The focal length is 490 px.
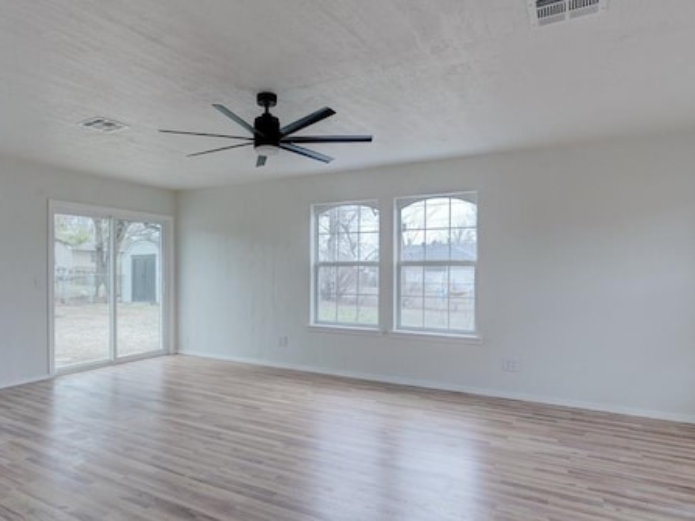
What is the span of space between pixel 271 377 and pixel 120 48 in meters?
4.21

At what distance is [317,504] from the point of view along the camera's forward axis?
272 centimetres

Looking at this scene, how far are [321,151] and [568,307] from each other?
2948 mm

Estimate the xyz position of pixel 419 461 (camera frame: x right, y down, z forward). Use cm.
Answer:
(49, 141, 341)

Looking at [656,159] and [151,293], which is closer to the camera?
[656,159]

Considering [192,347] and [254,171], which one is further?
[192,347]

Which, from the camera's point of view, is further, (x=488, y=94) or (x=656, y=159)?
(x=656, y=159)

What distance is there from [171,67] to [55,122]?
5.56 feet

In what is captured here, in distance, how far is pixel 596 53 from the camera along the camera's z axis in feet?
10.1

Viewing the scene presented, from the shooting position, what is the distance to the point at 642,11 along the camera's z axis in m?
2.60

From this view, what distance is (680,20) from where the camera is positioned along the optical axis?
8.88ft

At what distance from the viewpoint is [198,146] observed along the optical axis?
4.85 meters

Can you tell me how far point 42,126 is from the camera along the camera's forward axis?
410 centimetres

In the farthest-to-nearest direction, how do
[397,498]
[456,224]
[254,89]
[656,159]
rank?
[456,224], [656,159], [254,89], [397,498]

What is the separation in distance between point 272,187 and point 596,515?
5.26 meters

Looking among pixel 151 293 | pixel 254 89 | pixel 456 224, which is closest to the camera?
pixel 254 89

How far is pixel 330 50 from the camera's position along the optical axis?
2876 mm

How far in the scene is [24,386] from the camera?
202 inches

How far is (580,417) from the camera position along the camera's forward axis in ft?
15.2

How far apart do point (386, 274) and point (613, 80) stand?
310 cm

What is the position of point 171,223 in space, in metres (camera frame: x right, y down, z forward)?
(-2.78, -0.58, 7.44)

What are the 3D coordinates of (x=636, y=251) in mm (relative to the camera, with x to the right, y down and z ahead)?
(2655, -74, 4803)

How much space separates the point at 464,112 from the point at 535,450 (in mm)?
2654
